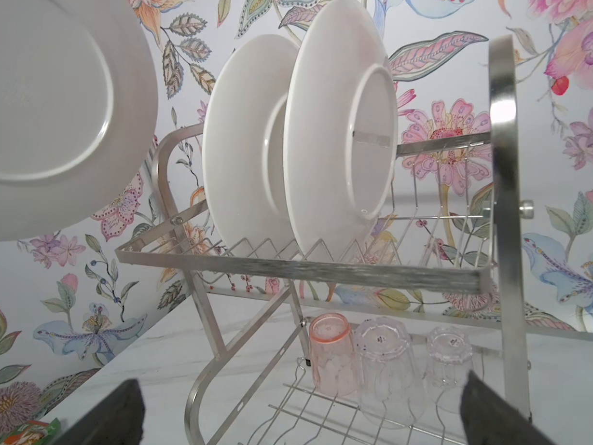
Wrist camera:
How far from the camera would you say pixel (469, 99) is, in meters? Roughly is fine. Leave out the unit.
0.49
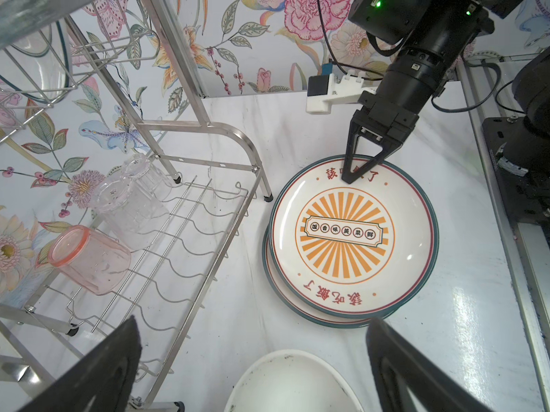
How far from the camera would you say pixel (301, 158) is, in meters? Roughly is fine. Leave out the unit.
0.48
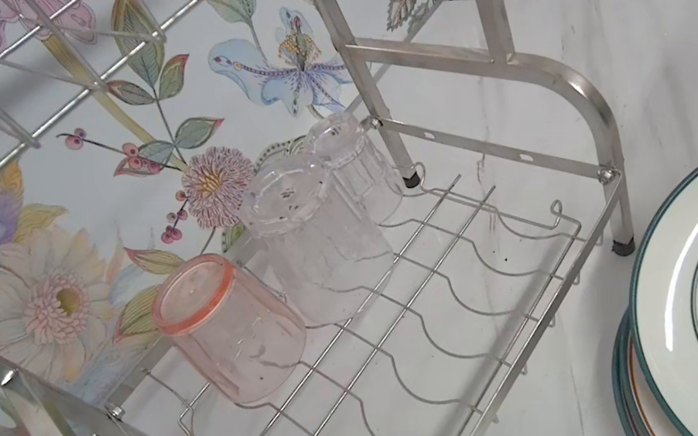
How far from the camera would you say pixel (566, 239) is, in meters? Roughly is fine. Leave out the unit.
0.40
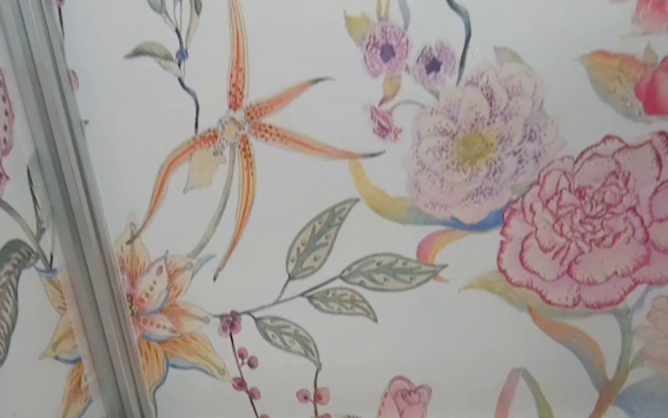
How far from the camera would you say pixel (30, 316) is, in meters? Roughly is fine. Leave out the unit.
0.46
